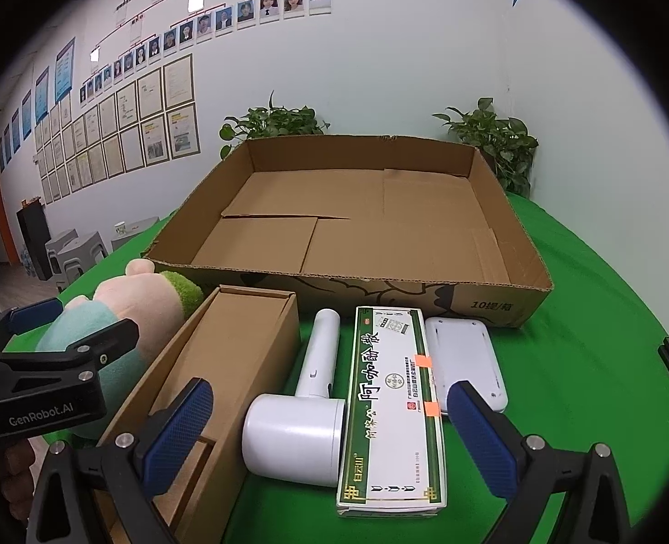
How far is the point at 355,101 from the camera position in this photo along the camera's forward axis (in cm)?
114.3

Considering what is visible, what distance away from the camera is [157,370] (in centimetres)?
16.2

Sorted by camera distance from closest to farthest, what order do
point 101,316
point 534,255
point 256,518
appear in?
point 256,518 → point 101,316 → point 534,255

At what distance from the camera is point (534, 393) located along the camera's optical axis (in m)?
0.189

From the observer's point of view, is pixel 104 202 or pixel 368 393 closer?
pixel 368 393

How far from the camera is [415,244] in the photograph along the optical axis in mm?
358

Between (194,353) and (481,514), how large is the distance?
0.235 m

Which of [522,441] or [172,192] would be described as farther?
[172,192]

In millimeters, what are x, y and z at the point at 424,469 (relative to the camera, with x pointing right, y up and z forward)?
(51, -107, 121)

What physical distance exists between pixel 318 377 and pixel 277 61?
1.462m

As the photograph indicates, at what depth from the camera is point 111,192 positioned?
5.273 ft

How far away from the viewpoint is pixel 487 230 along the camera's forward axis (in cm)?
37.1

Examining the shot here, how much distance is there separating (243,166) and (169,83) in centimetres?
140.2

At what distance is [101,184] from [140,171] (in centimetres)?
55.3

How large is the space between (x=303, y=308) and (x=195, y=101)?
1589 mm

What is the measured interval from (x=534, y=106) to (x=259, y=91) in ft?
4.101

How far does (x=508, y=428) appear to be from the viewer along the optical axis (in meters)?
0.065

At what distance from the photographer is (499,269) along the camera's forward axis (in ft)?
1.031

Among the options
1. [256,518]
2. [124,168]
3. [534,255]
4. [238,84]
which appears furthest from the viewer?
[124,168]

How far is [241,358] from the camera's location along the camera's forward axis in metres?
0.181

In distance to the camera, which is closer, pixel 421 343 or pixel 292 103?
pixel 421 343

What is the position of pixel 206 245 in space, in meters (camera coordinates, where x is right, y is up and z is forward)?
(-0.189, 0.042, 0.384)

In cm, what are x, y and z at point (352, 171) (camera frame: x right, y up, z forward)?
(3.5, 19.4, 51.3)
